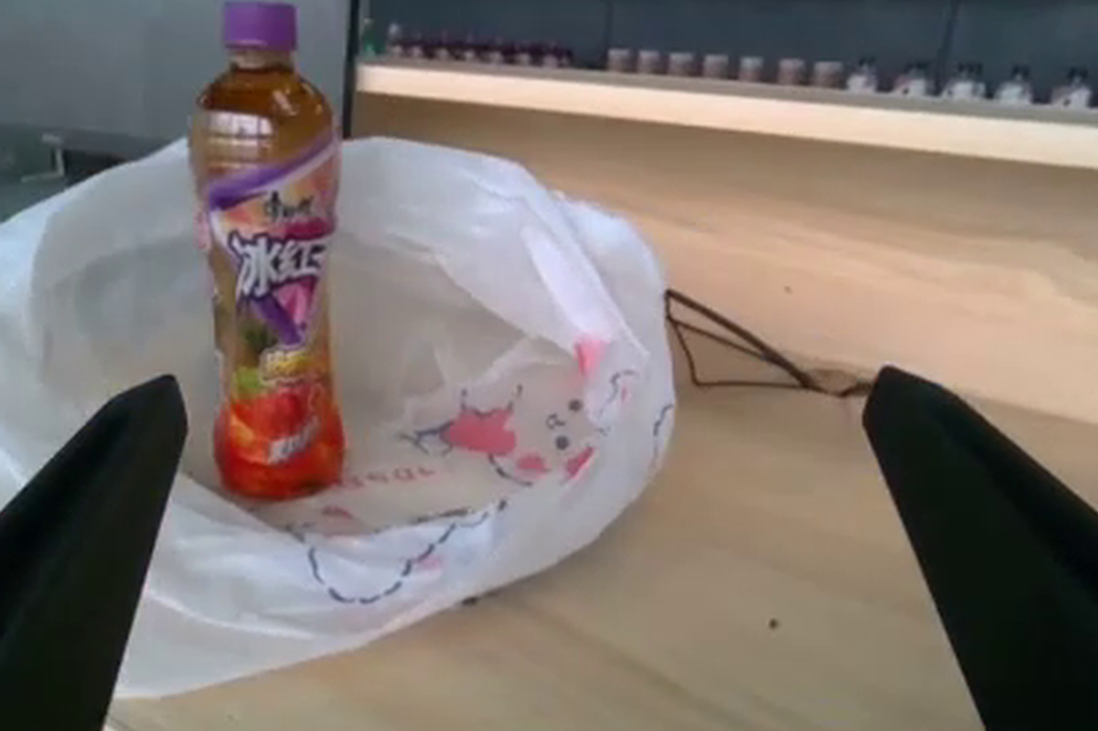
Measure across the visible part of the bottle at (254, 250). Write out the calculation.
Actual size ≈ 5.1 cm
Endpoints: (206, 251), (327, 249)
Apparent size = √((327 - 206)² + (251 - 249)²) = 121 px
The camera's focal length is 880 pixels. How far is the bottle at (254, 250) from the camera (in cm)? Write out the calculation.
Distance from the camera = focal length × actual size / apparent size = 880 × 5.1 / 121 = 37.1 cm
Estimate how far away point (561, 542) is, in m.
0.356
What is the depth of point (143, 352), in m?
0.460
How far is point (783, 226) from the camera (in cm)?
58.9
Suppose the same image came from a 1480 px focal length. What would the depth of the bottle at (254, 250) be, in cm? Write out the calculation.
Distance from the camera = focal length × actual size / apparent size = 1480 × 5.1 / 121 = 62.4 cm
